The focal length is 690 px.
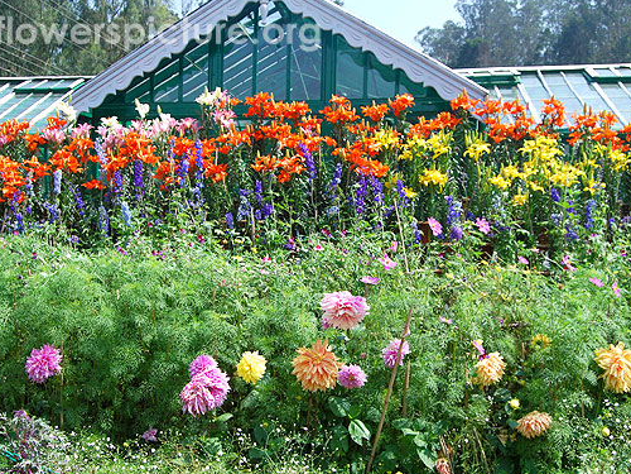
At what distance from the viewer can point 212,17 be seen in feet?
24.7

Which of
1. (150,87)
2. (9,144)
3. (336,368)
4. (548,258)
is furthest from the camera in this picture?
(150,87)

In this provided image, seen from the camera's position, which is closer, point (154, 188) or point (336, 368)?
point (336, 368)

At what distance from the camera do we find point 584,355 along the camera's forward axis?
3.43 meters

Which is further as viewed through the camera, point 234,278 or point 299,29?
point 299,29

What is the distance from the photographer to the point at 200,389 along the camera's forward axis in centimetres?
325

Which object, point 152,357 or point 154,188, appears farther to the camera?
point 154,188

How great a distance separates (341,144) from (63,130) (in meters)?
2.63

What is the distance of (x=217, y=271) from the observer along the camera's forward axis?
389 cm

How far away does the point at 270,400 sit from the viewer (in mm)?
3500

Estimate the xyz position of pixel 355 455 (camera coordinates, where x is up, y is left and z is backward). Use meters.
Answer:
(-1.09, -0.20, -3.47)

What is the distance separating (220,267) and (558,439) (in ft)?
6.46

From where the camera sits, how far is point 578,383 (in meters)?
3.53

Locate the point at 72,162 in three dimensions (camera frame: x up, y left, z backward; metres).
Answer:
(0.63, 2.06, -5.83)

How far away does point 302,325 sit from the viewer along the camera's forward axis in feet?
11.5

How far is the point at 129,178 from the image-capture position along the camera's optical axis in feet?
18.9

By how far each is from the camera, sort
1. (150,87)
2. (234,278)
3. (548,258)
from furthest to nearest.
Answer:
1. (150,87)
2. (548,258)
3. (234,278)

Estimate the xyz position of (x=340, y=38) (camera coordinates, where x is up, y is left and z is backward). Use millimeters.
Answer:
(2199, -272, -7710)

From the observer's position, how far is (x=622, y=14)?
4204cm

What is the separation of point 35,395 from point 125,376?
23.5 inches

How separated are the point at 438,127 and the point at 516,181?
869 millimetres

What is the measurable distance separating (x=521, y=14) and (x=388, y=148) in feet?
158

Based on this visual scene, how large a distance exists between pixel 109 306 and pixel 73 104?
186 inches
